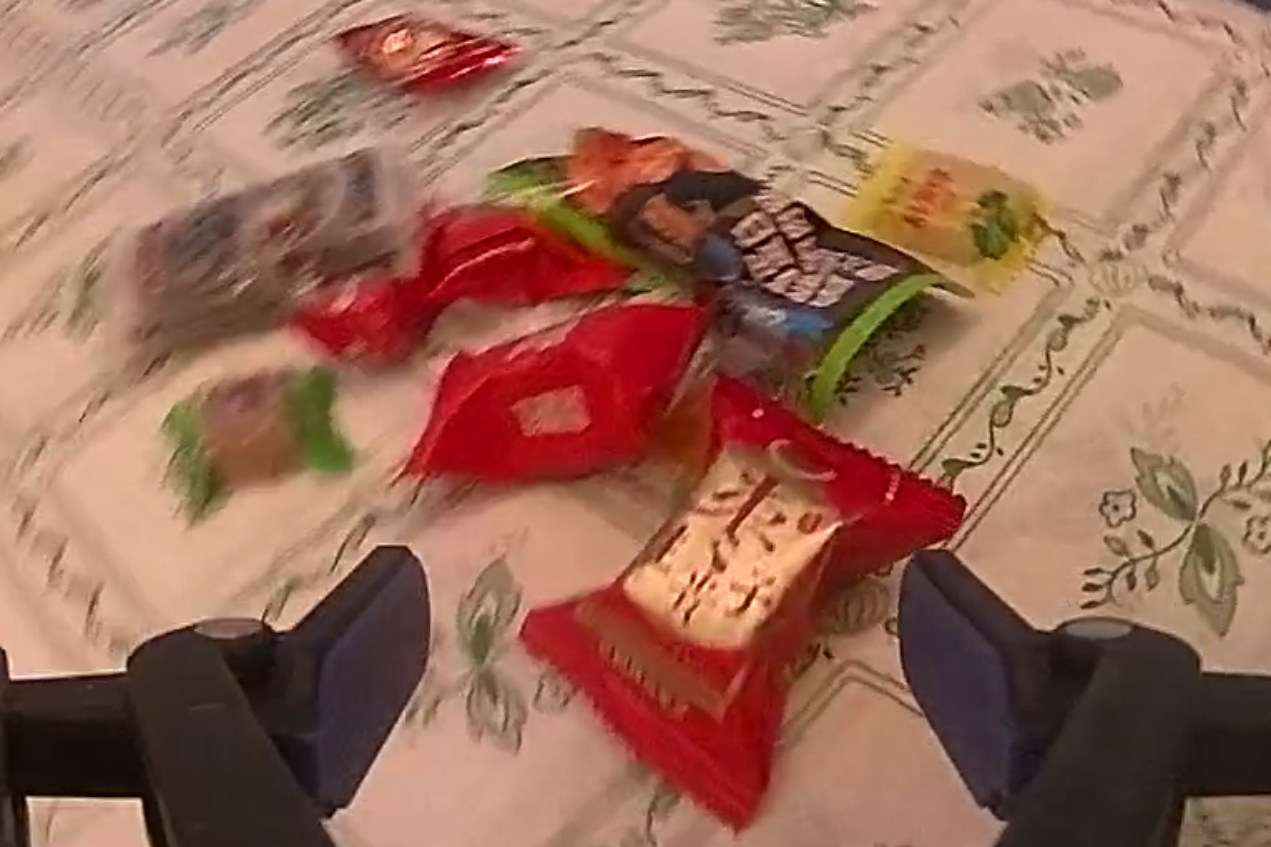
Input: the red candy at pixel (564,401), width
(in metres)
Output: 0.029 m.
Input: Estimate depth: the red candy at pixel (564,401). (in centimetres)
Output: 23.6 cm.
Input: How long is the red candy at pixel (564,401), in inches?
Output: 2.2 in.
